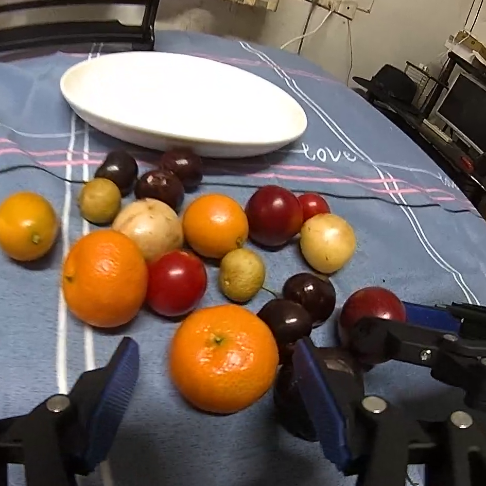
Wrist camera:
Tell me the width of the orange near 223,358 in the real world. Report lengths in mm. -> 44 mm
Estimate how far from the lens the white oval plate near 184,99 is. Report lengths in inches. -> 12.6 in
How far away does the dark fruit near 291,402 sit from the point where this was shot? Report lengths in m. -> 0.125 m
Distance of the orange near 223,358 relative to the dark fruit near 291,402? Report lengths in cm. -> 4.2 cm
